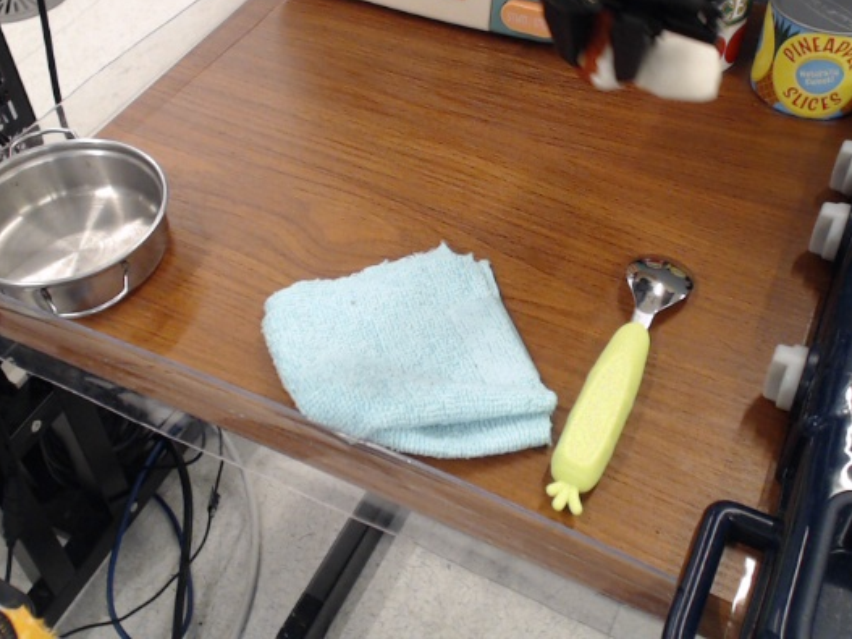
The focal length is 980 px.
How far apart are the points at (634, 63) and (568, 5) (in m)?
0.04
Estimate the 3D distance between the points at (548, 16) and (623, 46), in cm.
3.5
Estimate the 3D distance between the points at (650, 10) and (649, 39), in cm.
1.4
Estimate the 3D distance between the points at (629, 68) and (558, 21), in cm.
3.8
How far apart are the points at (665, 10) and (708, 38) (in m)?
0.02
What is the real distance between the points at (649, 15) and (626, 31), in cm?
1.3
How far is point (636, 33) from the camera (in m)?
0.40
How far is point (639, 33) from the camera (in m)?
0.40
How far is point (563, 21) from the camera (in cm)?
42.1
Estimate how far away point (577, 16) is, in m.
0.43
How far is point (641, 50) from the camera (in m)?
0.41
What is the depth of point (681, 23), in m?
0.40
